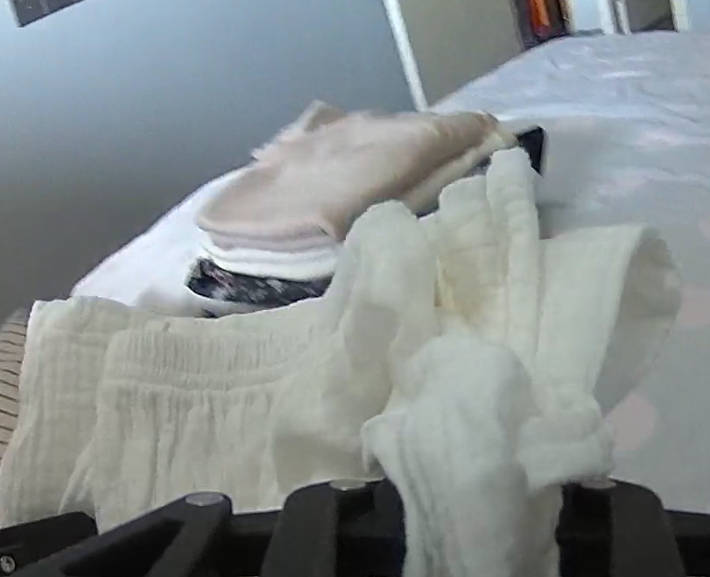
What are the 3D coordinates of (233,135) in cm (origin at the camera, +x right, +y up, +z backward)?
(-36.6, 44.3, -186.3)

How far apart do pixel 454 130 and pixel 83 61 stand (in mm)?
1309

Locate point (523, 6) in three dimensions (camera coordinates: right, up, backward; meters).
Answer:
(1.026, 1.824, -3.828)

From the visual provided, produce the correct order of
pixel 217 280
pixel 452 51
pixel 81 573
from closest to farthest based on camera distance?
pixel 81 573 < pixel 217 280 < pixel 452 51

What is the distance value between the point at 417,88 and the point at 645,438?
2003 mm

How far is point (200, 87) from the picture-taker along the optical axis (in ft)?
5.803

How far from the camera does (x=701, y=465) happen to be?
1.185ft

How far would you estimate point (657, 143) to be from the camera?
0.806 metres

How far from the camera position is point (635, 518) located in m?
0.077

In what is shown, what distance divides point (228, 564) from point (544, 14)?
4222mm

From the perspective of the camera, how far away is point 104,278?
792mm

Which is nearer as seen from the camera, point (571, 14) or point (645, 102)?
point (645, 102)

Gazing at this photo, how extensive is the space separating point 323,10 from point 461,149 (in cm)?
157.6

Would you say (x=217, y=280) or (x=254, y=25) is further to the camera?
(x=254, y=25)

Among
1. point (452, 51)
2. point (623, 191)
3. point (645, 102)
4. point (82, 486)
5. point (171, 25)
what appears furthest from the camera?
point (452, 51)

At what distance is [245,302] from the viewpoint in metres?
0.591

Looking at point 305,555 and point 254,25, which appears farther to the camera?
point 254,25

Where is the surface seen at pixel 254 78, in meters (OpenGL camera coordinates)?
(-0.315, 0.619, -1.870)

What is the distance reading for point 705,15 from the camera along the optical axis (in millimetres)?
2031

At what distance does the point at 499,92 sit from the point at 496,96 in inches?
1.39

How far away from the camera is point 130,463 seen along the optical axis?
0.167 meters

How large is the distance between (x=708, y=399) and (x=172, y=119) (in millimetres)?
1623

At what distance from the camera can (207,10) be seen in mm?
1729
